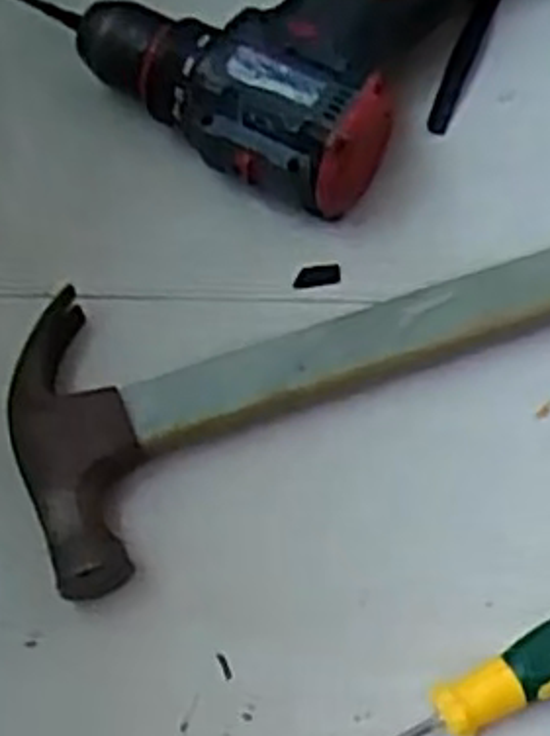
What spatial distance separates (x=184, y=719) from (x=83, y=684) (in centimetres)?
4.2

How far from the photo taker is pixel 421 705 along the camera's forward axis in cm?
44.1

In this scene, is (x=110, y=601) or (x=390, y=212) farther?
(x=390, y=212)

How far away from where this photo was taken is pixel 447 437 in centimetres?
49.8

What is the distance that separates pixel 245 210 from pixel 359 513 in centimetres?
16.1

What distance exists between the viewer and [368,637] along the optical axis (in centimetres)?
45.7

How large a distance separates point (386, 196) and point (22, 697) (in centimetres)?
26.8

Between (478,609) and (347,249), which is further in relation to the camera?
(347,249)

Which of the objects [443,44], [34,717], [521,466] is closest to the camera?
[34,717]

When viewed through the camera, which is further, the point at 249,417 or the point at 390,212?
the point at 390,212

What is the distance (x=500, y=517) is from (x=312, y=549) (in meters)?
0.081

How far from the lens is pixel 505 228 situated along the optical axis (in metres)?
0.547

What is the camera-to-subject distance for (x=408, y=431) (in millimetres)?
498

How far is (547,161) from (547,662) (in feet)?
0.812

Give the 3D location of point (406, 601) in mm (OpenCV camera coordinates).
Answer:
(53, 95, 465)

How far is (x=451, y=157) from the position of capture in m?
0.563

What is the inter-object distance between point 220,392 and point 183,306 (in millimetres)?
62

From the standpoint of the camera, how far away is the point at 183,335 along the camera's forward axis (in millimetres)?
518

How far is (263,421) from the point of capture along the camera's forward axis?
19.08 inches

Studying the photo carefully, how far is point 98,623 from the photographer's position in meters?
0.457

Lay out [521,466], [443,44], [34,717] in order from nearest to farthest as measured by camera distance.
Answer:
[34,717], [521,466], [443,44]

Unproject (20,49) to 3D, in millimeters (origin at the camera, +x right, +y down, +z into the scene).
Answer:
(-127, -158, 609)

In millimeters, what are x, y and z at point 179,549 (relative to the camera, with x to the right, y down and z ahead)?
(-39, 73, 470)
